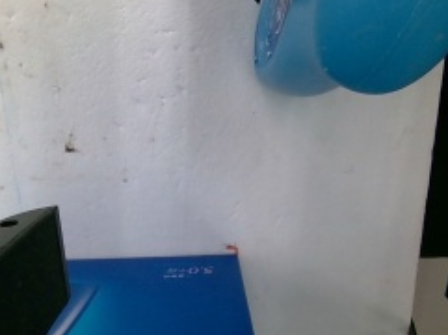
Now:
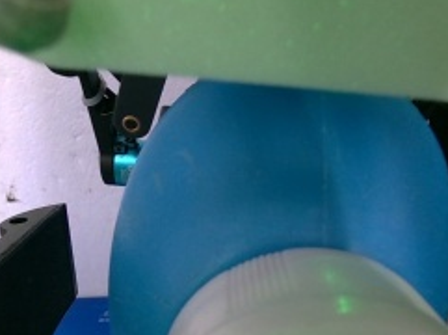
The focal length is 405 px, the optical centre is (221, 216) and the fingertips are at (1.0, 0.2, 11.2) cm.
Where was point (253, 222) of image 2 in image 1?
out of view
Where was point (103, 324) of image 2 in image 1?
[169, 280]
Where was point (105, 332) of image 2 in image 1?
[174, 285]
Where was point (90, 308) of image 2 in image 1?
[149, 267]
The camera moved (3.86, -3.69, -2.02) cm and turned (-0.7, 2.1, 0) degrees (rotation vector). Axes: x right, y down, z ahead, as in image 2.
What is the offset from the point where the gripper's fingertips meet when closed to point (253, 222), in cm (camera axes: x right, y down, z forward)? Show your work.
Same point in image 1: out of view, so can't triangulate
Estimated depth ≈ 6.3 cm
Right of the camera = (x - centre x) · depth / focal length = (253 - 221) · 6.3 / 405 = 0.5 cm
Down from the camera = (y - centre y) · depth / focal length = (222 - 216) · 6.3 / 405 = 0.1 cm
From the fingertips = (right, down, depth) - fingertips = (0.5, 0.1, 6.3) - (1.0, 0.2, 11.2) = (-0.5, -0.1, -4.9) cm
Would the fingertips close on that exact spot? maybe
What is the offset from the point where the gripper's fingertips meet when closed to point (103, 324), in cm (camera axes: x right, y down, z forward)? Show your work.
Same point in image 1: (169, 280)
Lens distortion: small
With the camera's turn undone = (169, 280) rotated by (0.7, -2.1, 0) degrees = (154, 275)
Parallax in x = 154 - 103 = 51 px
Pixels from centre = 154 - 221 = -67 px
Depth = (focal length · move right - pixels from centre · move ahead) / parallax = (405 · 3.86 - (-67) · (-2.02)) / 51 = (1563.3 - 135.34) / 51 = 1427.96 / 51 = 28.0 cm
Right of the camera = (x - centre x) · depth / focal length = (103 - 221) · 28.0 / 405 = -8.2 cm
Down from the camera = (y - centre y) · depth / focal length = (324 - 216) · 28.0 / 405 = 7.5 cm
From the fingertips = (right, down, depth) - fingertips = (-8.2, 7.5, 28.0) - (1.0, 0.2, 11.2) = (-9.2, 7.3, 16.8) cm
Would the fingertips close on that exact spot? no
